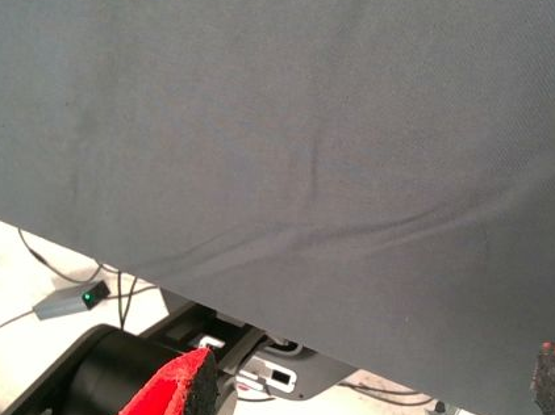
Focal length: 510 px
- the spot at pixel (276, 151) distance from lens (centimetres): 22.0
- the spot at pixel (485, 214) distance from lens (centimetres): 19.6
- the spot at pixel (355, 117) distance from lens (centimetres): 20.2
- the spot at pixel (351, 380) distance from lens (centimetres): 136.5
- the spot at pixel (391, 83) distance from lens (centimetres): 19.2
